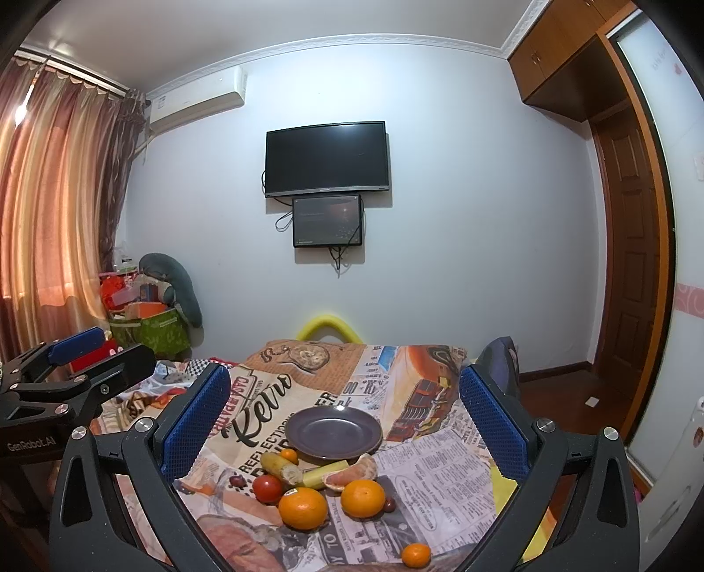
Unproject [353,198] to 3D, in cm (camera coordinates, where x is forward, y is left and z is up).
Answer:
(144.6, -5.2, 51.6)

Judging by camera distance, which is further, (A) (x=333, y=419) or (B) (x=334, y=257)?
(B) (x=334, y=257)

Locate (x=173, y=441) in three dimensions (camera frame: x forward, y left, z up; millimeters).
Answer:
(67, 57, -50)

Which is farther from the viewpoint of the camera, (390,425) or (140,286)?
(140,286)

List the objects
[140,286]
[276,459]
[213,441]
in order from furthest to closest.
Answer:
[140,286] > [213,441] > [276,459]

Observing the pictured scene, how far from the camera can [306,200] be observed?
1471 mm

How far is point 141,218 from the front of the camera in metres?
1.65

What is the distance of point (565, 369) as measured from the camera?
155.1 cm

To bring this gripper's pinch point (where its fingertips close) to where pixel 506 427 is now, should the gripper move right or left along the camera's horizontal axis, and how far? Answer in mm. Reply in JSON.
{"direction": "right", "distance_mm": 56}

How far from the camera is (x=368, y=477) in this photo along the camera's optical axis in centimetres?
36.4

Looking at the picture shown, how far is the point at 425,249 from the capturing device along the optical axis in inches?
60.13

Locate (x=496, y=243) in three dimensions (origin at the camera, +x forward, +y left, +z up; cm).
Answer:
(148.0, -94.0, 29.7)

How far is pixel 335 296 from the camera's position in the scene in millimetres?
1615

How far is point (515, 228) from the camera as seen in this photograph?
4.765ft

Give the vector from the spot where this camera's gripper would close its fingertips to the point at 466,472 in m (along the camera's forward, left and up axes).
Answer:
(0.227, -0.209, -0.273)

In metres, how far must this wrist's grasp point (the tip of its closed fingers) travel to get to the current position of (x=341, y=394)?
0.58

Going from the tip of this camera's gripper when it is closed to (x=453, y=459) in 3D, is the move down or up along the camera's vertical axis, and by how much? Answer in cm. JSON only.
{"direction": "down", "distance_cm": 26.8}

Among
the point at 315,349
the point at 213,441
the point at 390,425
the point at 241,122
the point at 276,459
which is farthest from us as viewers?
the point at 241,122

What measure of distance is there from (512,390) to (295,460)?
1.41m

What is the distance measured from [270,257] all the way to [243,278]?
0.23 metres

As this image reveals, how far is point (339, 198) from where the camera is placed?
1453 millimetres

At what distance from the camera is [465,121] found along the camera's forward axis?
137.8cm

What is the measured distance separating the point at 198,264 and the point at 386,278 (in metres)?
1.24

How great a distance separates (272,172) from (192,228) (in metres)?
0.69

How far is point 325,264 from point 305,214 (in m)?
0.32

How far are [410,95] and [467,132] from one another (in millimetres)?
439
